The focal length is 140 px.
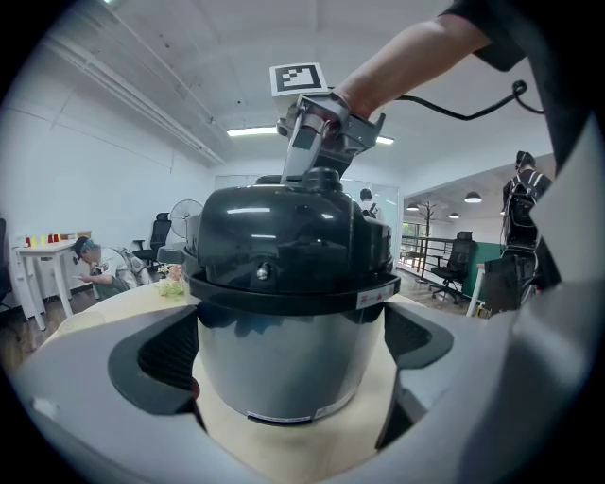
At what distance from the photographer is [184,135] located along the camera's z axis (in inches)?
80.61

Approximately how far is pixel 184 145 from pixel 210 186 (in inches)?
55.69

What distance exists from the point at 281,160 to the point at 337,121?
423.9cm

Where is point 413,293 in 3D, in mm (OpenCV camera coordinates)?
(2180, 1034, 2199)

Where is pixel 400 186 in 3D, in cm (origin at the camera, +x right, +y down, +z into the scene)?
(310.8, -163.6, 371.0)

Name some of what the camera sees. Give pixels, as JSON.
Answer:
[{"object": "pressure cooker", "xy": [283, 350]}]

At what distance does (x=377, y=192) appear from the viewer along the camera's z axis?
3787 mm

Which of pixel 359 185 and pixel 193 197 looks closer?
pixel 193 197

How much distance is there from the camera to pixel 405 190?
3736 millimetres

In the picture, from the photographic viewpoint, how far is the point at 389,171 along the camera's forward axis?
3686 millimetres

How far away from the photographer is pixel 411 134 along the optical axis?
270.5 cm

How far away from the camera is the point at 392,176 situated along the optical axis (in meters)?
3.698

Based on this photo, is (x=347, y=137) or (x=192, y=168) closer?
(x=347, y=137)

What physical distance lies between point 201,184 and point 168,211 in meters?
1.330

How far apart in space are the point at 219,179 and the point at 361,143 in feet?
15.367

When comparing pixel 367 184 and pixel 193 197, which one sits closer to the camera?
pixel 193 197

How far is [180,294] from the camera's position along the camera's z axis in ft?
1.211

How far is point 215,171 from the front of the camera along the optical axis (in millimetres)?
3746
